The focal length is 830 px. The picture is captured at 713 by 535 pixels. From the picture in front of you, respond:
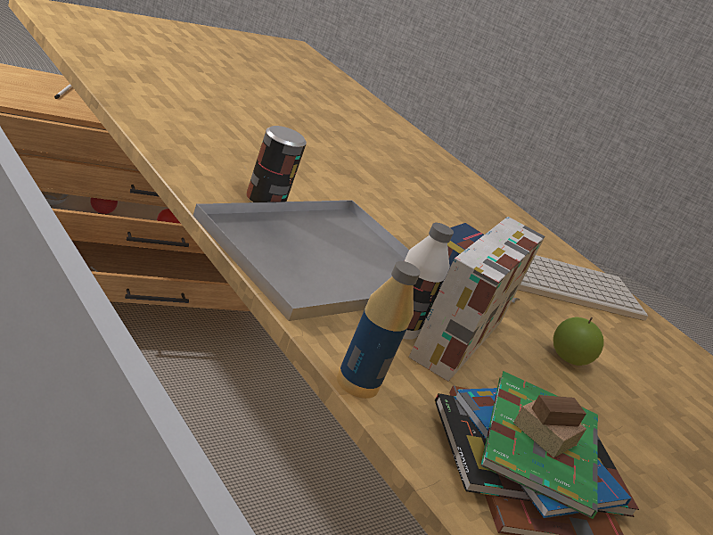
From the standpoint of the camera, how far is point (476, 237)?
136.6cm

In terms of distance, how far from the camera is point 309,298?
1.137m

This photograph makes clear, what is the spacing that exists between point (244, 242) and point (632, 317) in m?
0.707

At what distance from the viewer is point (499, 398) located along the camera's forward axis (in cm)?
100.2

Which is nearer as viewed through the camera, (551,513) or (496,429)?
(551,513)

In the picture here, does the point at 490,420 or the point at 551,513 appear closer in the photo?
the point at 551,513

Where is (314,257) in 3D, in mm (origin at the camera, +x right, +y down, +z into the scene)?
(-63, -15, 1243)

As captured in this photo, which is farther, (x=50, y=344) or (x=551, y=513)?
(x=551, y=513)

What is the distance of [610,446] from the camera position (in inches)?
42.75

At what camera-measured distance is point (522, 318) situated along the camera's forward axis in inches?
51.70

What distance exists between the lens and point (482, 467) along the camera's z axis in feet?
3.001

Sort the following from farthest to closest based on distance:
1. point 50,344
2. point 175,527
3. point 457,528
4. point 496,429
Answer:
1. point 496,429
2. point 457,528
3. point 50,344
4. point 175,527

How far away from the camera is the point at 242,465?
6.438ft

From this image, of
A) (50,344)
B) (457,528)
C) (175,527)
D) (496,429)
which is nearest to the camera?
(175,527)

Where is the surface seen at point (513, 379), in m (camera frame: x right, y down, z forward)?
(0.199, 0.142, 1.051)

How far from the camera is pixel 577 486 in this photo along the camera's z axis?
0.905m

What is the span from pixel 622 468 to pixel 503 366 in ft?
0.683

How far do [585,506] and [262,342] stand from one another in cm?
161.5

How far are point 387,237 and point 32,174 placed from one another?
44.40 inches

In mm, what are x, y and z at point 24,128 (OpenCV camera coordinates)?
(-802, -335, 2004)

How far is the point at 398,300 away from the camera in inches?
36.73

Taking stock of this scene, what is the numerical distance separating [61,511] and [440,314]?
55.4 cm

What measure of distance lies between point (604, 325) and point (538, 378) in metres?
0.281
